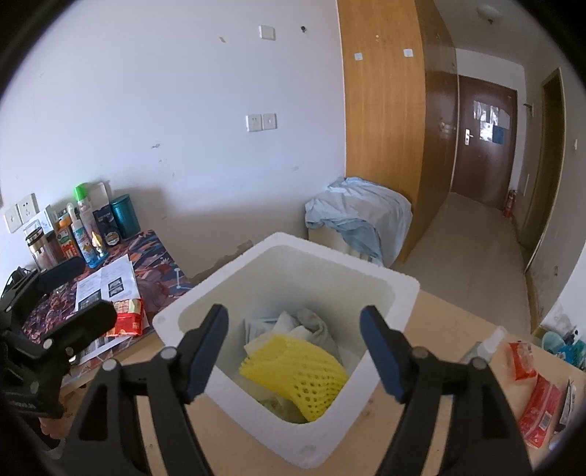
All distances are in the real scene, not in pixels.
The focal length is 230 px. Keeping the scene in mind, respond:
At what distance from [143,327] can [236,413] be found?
1.116 feet

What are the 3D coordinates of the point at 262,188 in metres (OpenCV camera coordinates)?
(-0.165, -0.320, 1.143)

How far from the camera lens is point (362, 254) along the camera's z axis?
1.248m

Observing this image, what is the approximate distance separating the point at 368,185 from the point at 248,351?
1.482 meters

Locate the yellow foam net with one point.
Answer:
(297,370)

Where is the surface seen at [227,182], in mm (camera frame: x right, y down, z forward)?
(-308, -313, 982)

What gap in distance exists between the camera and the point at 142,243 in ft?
1.980

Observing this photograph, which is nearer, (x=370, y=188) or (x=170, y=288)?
(x=170, y=288)

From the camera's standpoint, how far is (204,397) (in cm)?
23.8

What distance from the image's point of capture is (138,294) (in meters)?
0.405

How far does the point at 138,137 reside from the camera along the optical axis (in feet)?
1.995

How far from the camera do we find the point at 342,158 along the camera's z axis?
1.534m

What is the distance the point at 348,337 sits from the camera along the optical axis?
245 millimetres

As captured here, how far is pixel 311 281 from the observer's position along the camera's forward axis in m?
0.248

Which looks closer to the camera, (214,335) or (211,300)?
(214,335)

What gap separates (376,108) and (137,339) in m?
1.635

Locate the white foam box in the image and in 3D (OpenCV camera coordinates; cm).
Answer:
(399, 293), at (9.0, 3.8, 17.4)

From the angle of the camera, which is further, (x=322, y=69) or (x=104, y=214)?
(x=322, y=69)

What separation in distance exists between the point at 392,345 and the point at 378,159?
1.567m
